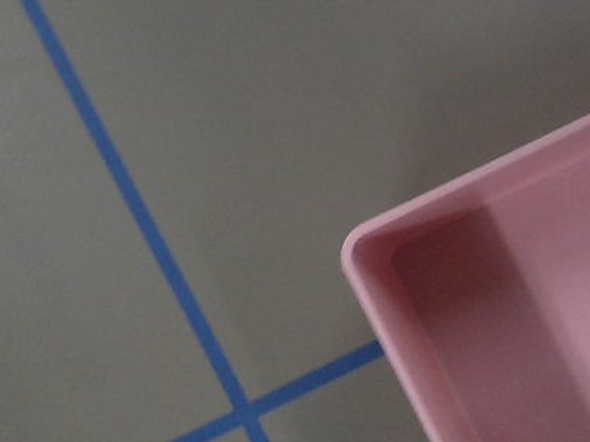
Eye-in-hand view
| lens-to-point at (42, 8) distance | 44 cm |
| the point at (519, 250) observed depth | 37 cm |
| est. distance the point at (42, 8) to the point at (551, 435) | 39 cm |
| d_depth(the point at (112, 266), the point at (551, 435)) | 6 cm |
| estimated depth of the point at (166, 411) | 42 cm |
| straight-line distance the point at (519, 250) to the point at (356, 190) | 10 cm |
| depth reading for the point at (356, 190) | 40 cm |
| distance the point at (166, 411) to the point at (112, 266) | 9 cm |
